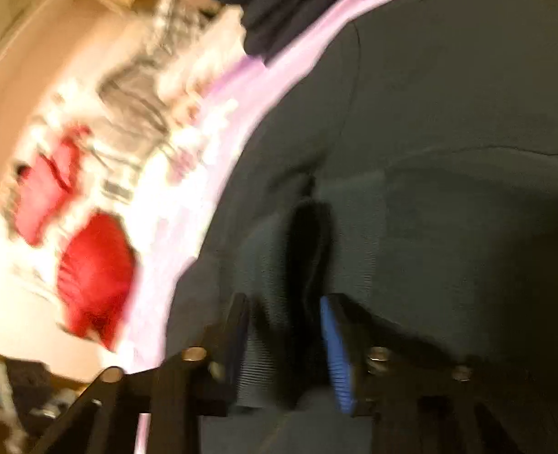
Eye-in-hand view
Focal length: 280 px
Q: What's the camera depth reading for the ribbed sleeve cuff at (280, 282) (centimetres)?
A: 13.2 cm
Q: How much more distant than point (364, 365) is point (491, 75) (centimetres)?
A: 3.7 cm
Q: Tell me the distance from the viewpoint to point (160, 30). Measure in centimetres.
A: 79.2 cm
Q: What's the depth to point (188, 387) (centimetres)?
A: 6.4 cm
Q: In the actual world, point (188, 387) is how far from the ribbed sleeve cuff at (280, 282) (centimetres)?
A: 7.4 cm
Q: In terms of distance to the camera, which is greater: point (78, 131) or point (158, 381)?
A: Point (78, 131)
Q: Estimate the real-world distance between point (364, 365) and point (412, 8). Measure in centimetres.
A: 26.8 cm
